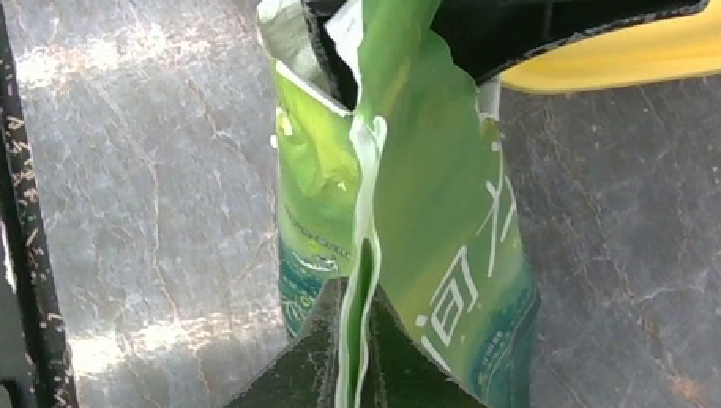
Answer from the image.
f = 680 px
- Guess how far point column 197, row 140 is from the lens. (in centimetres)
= 41.7
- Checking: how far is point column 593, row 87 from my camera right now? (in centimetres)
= 33.4
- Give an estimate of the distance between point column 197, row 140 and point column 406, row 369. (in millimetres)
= 346
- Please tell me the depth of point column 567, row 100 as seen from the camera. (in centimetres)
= 41.4
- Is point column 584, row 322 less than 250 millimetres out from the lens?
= no
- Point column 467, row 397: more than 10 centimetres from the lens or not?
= no
